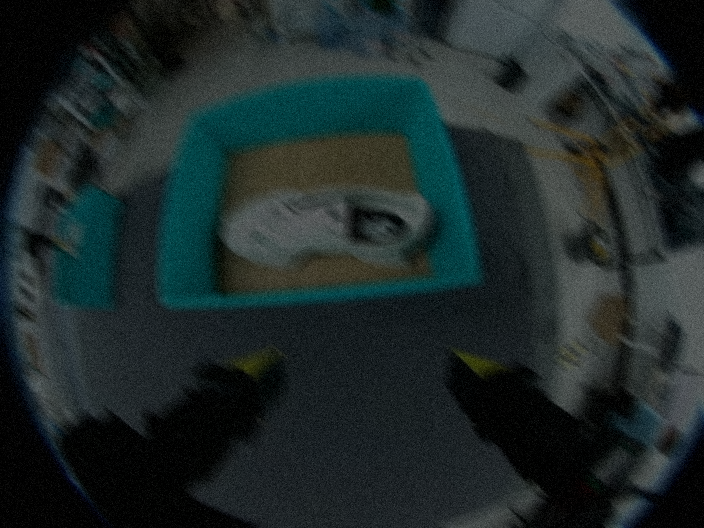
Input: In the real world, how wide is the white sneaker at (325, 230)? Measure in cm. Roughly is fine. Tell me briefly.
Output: Approximately 8 centimetres.
